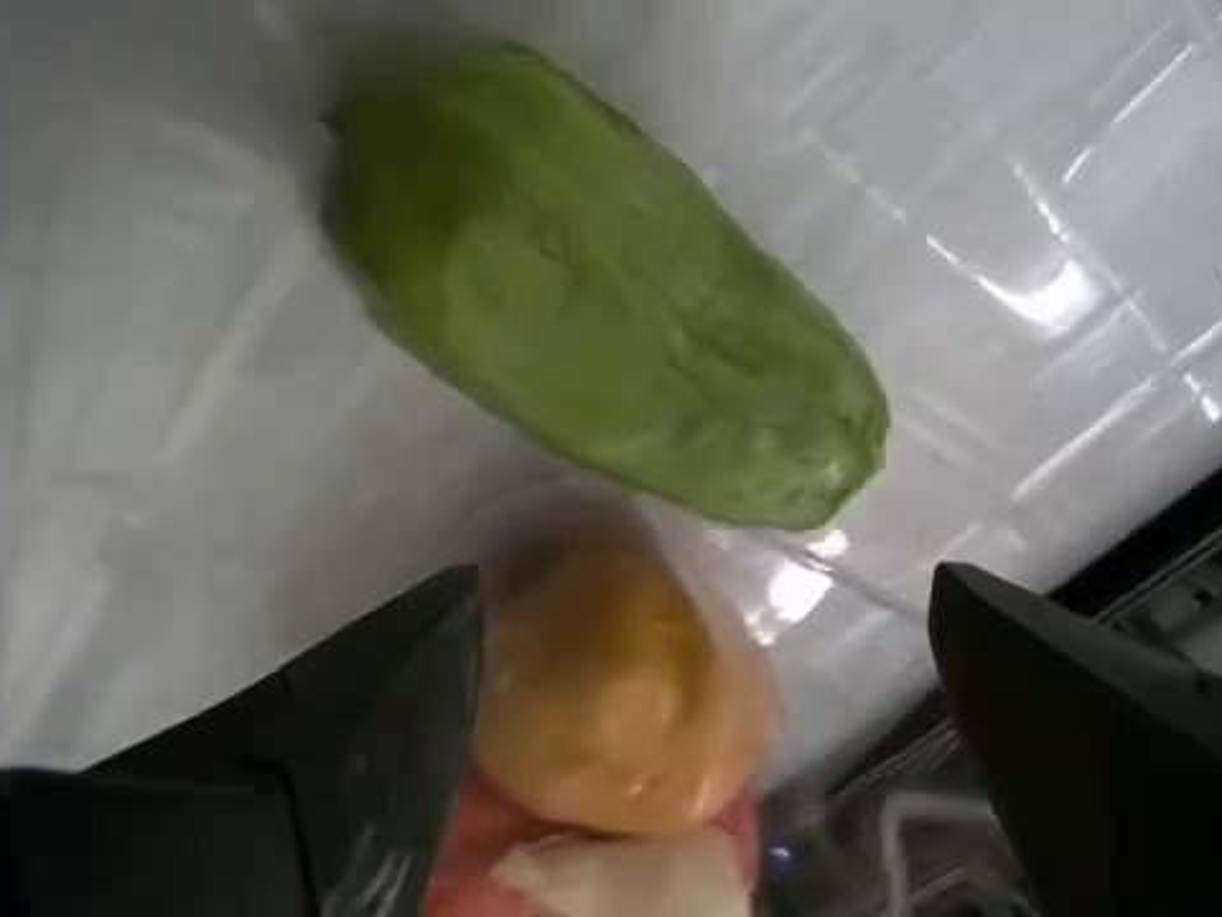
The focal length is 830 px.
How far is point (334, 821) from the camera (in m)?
0.07
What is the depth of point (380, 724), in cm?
7.3
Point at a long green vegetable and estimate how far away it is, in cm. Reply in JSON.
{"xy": [599, 322], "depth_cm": 10.3}
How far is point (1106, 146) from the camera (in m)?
0.18
